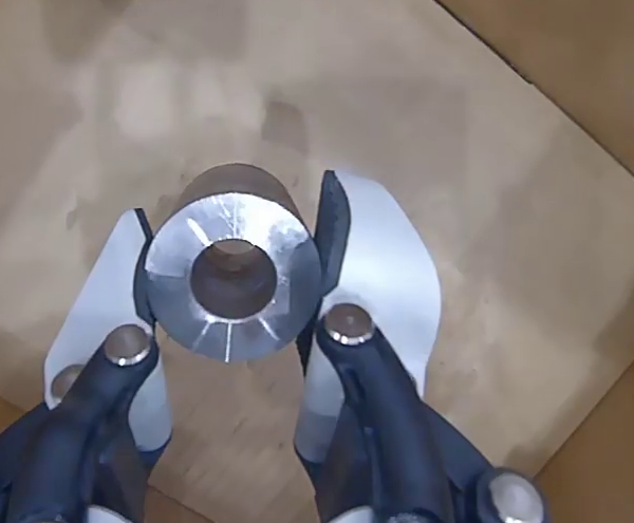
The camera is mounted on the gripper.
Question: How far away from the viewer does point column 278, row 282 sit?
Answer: About 4.2in

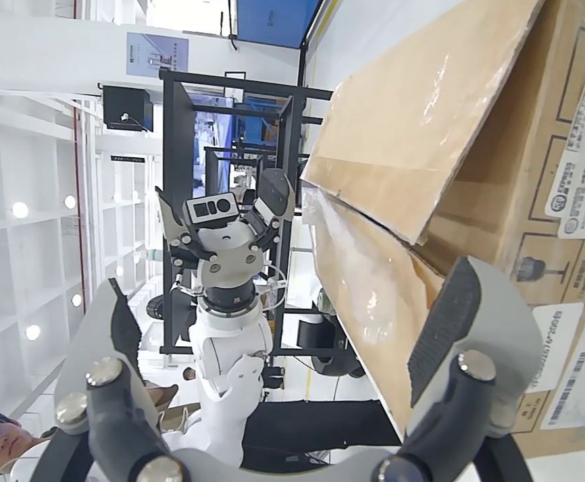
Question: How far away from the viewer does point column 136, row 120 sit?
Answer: About 150.7in

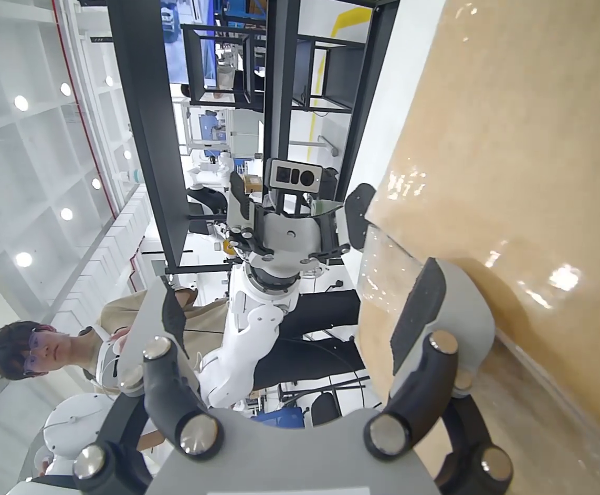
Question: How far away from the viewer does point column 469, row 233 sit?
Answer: About 4.5in

